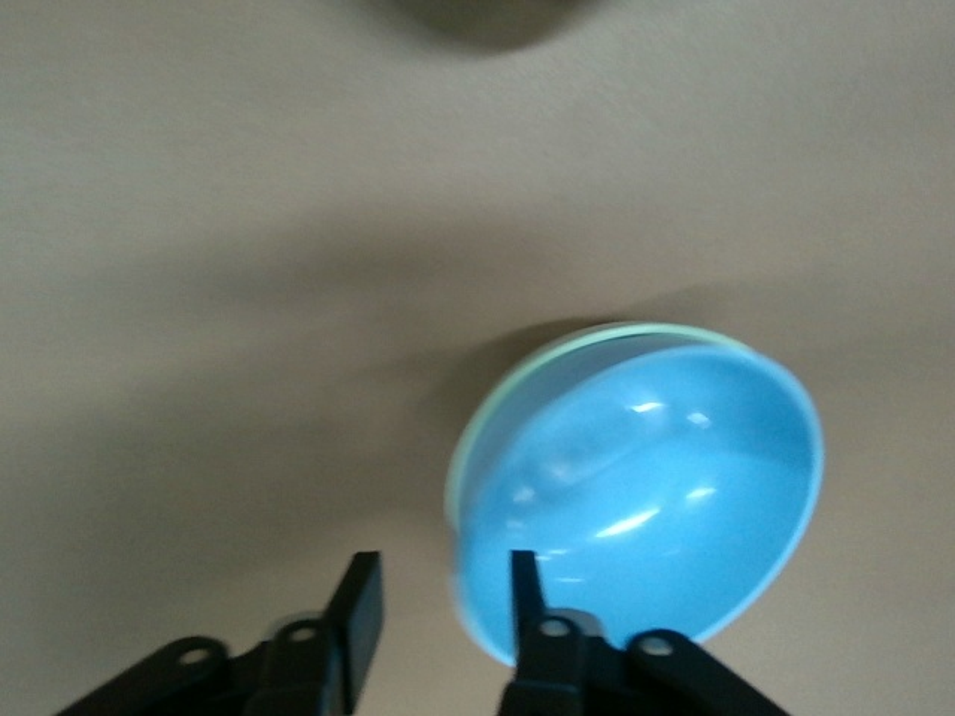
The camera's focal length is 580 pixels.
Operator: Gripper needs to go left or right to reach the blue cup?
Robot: Right.
